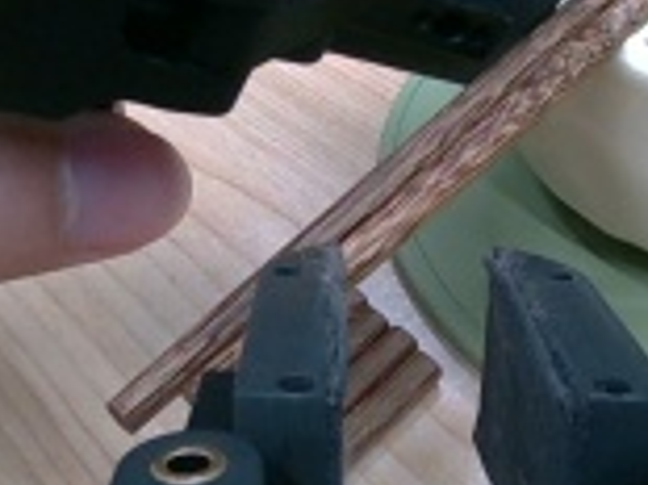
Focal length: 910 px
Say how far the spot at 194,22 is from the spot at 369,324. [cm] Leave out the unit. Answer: 11.0
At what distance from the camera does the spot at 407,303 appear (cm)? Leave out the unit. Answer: 19.8
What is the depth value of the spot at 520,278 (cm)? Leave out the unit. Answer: 11.0
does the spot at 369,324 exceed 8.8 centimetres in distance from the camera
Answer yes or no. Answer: Yes.
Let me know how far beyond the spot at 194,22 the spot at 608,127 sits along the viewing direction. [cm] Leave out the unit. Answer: 6.6
